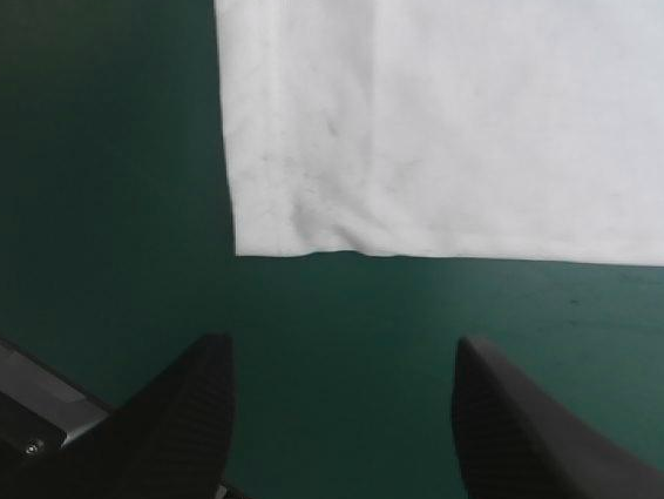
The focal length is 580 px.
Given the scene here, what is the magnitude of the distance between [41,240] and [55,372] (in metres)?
0.054

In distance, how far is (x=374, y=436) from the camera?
0.227m

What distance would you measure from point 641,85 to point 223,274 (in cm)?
15.4

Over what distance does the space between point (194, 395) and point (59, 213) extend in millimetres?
146

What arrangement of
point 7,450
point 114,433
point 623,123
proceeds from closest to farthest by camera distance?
1. point 114,433
2. point 623,123
3. point 7,450

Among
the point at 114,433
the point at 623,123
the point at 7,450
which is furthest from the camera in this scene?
the point at 7,450

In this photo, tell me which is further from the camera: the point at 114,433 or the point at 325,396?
the point at 325,396

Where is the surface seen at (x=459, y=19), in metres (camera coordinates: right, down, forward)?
(0.041, -0.074, 0.185)

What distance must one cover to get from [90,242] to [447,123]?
13.5 cm

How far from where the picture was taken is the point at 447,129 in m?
0.194

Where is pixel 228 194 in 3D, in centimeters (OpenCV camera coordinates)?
(-3.7, -2.0, 20.6)

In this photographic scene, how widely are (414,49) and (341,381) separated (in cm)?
12.2

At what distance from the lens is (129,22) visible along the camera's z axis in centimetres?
19.4

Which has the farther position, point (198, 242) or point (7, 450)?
point (7, 450)

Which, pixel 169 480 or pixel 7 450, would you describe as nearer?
pixel 169 480

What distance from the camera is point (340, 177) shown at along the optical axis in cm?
20.1

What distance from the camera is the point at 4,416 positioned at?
0.306 metres

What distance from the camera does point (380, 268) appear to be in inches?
8.20

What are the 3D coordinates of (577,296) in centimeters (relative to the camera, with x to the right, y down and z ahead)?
(8.6, 1.6, 20.5)

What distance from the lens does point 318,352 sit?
21.9 centimetres

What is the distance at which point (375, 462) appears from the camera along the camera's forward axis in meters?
0.230

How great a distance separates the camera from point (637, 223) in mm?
195

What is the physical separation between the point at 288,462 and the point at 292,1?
17.1 cm
